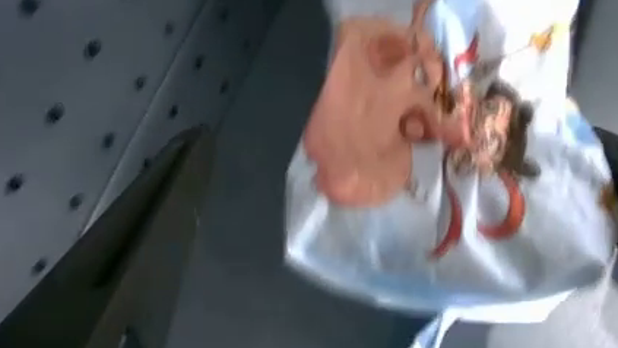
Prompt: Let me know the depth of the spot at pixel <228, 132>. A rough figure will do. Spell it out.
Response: twenty-four centimetres

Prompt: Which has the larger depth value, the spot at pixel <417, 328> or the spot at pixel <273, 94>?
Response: the spot at pixel <273, 94>

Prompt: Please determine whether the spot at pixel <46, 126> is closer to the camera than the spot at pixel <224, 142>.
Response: yes

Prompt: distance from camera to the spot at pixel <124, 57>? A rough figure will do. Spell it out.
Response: eighteen centimetres

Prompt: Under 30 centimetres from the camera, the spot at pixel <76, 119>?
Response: yes

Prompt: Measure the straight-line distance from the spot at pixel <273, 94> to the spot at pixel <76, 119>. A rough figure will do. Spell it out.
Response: ten centimetres

